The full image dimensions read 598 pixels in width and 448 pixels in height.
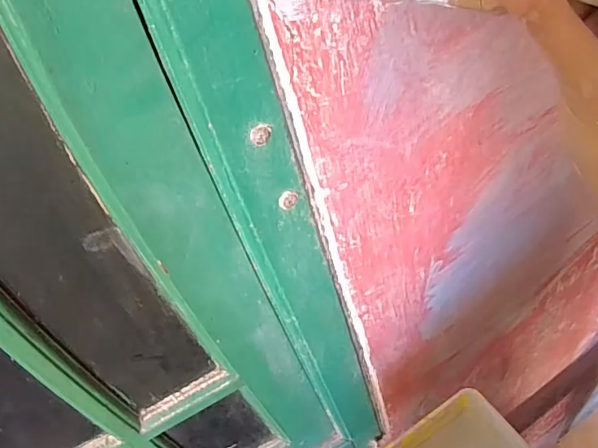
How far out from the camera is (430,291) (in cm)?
43.9

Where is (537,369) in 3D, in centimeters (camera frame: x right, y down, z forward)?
(39.1, 23.7, 73.3)

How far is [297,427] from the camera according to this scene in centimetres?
50.1

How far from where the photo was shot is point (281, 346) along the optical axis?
403 mm

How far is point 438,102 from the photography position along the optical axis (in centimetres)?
31.3

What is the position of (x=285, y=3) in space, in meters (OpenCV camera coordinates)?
(-0.008, -0.110, 0.231)

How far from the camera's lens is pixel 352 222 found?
0.339 m

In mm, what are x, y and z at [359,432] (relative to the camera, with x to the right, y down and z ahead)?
(69, 242, 544)

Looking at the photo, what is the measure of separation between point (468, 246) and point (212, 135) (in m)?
0.265

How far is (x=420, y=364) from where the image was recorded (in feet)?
1.684

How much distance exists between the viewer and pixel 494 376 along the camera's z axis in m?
0.647

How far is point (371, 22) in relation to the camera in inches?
10.16

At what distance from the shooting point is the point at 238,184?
28.3cm
